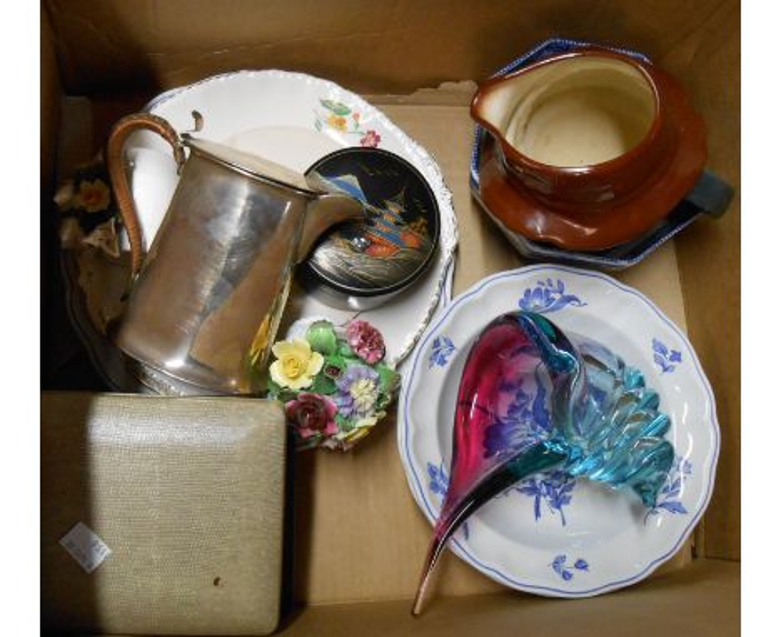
Depth reading at the murano glass shell vase? 37.5 inches
Depth estimate for the jug handle near (122, 177), please. 34.7 inches
Give an estimate of the distance between the murano glass shell vase near (576, 426) and the jug handle near (122, 177). 15.1 inches
Give me the range from the camera to the surface at (451, 257). 39.3 inches
